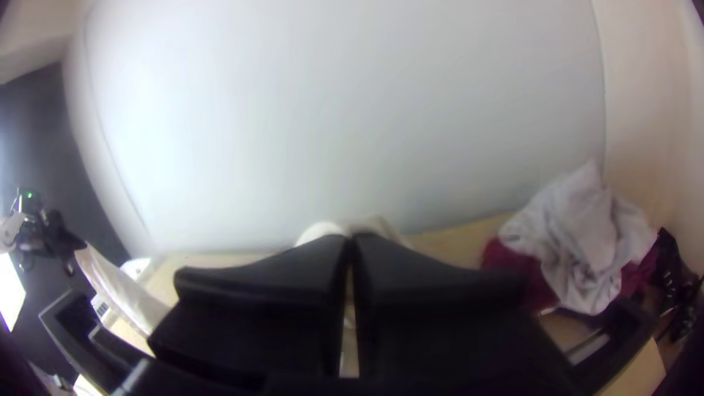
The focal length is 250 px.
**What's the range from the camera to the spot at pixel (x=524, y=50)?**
Approx. 17 inches

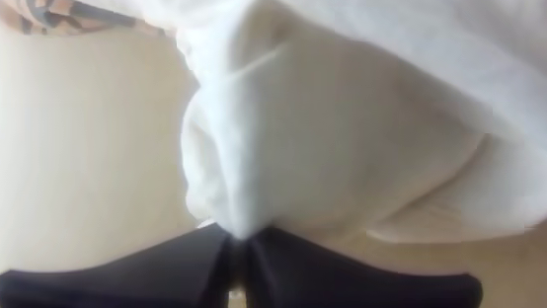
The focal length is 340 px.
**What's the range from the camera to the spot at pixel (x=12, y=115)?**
Approx. 9 inches

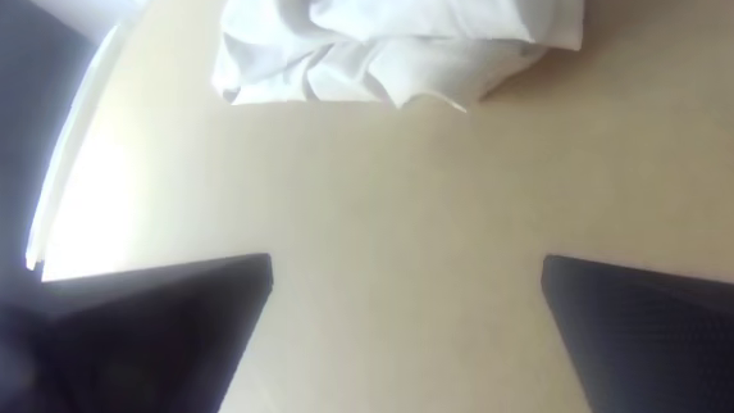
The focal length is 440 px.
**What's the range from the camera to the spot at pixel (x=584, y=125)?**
Approx. 7 inches

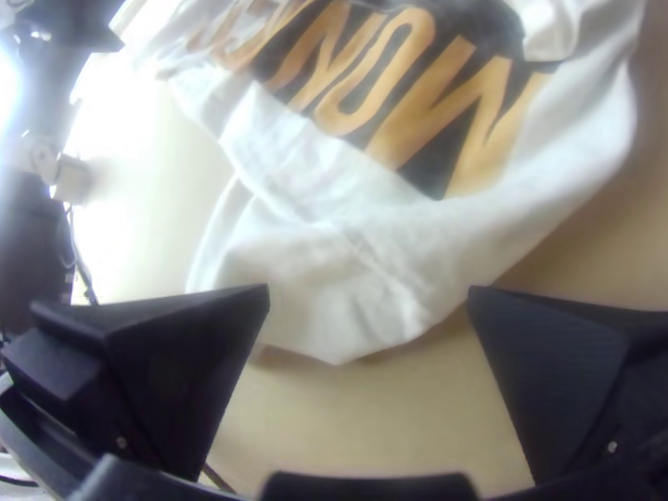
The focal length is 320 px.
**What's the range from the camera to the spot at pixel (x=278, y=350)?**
Approx. 8 inches

